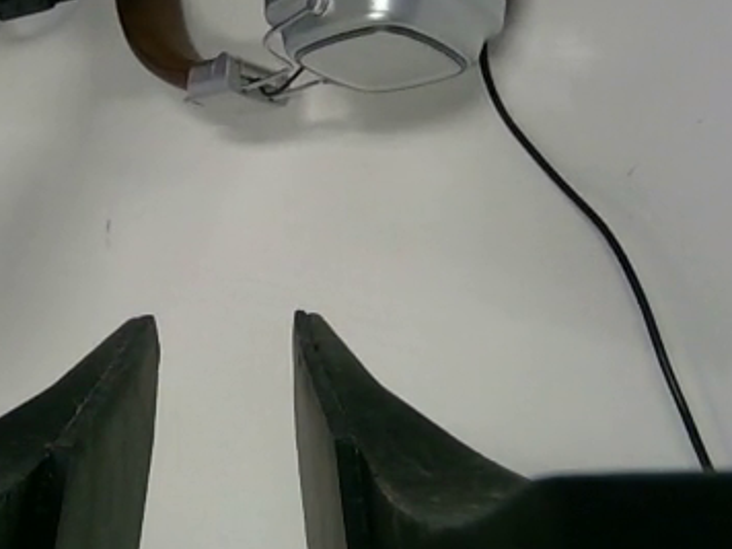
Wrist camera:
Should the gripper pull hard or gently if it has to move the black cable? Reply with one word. Gently
Is the gripper going to be short of the point at (397, 17) even after moving 5.5 centimetres in the direction it points? yep
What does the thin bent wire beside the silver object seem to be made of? It seems to be made of metal.
How far apart sideways are the gripper tips and the point at (397, 17), and in what direction, in cm? 4.8 centimetres to the right
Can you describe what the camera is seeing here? Two dark gripper fingers reach in from the bottom over a plain, pale surface with a few small marks. At the top is part of a shiny silver object with thin metal wire pieces and a curved brown band beside it. A black cable runs from near the silver object down the right side.
